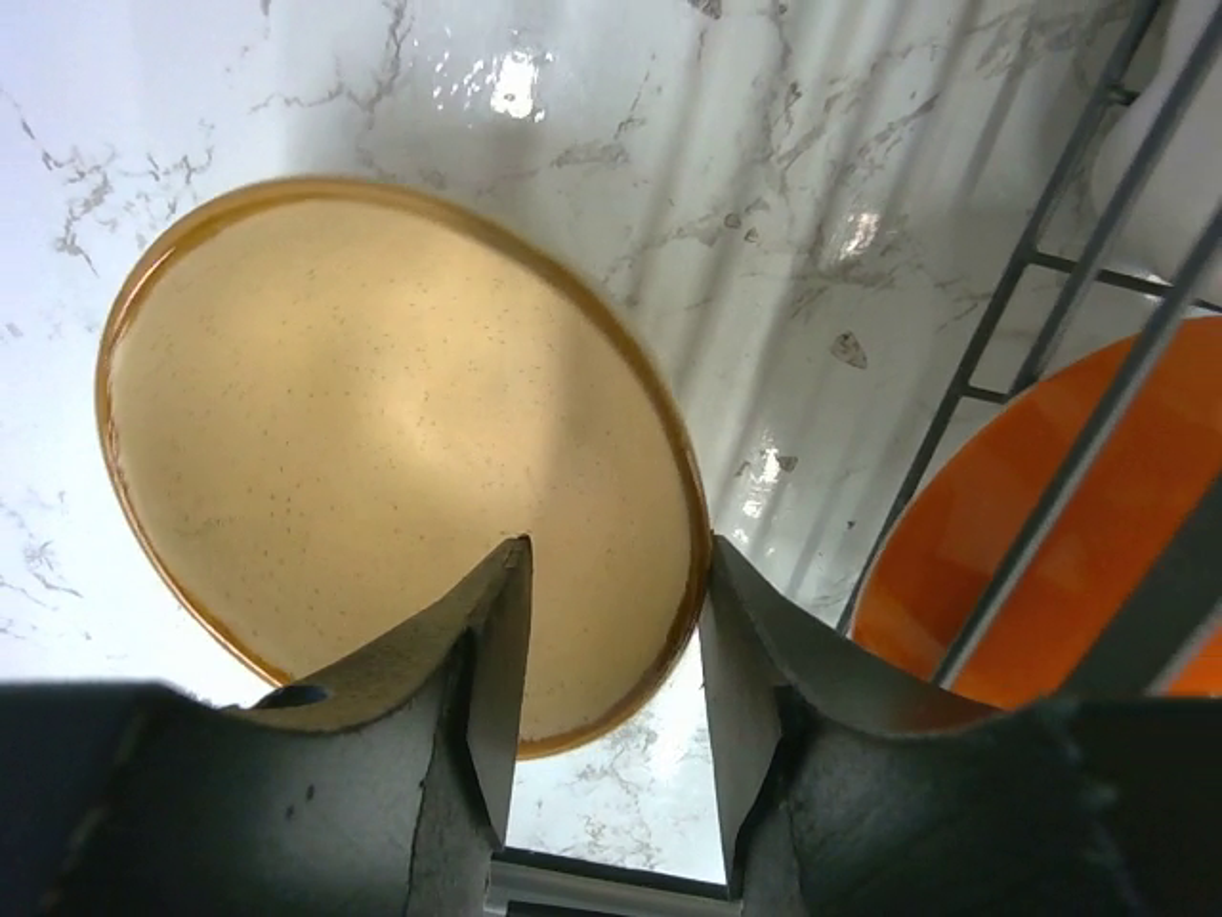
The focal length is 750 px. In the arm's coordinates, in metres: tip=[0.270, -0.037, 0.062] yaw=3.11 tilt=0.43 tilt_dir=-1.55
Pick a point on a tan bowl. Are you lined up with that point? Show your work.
Tan bowl: pixel (358, 390)
Going straight down, the gripper lands at: (613, 541)
Gap right in the image ≈ -0.055 m
Gap up in the image ≈ 0.026 m
Image right, in the arm's axes = (cos(yaw), sin(yaw)) = (cos(3.11), sin(3.11)) = (-1.000, 0.032)
Image up, in the arm's axes = (-sin(yaw), cos(yaw)) = (-0.032, -1.000)
Move = gap right × image right + gap up × image up = -0.055 × (-1.000, 0.032) + 0.026 × (-0.032, -1.000) = (0.054, -0.028) m
Target = tip + move = (0.270, -0.037) + (0.054, -0.028) = (0.324, -0.065) m
Distance to move = √(0.054² + (-0.028)²) = 0.061 m
Lined up (within 0.02 m)? 0.061 ≥ 0.02, so no
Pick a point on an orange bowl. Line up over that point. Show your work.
Orange bowl: pixel (1159, 459)
Going straight down, the gripper lands at: (613, 541)
Gap right in the image ≈ 0.087 m
Gap up in the image ≈ 0.031 m
Image right, in the arm's axes = (cos(yaw), sin(yaw)) = (cos(3.11), sin(3.11)) = (-1.000, 0.032)
Image up, in the arm's axes = (-sin(yaw), cos(yaw)) = (-0.032, -1.000)
Move = gap right × image right + gap up × image up = 0.087 × (-1.000, 0.032) + 0.031 × (-0.032, -1.000) = (-0.088, -0.028) m
Target = tip + move = (0.270, -0.037) + (-0.088, -0.028) = (0.182, -0.065) m
Distance to move = √((-0.088)² + (-0.028)²) = 0.092 m
Already lined up (within 0.02 m)? 0.092 ≥ 0.02, so no
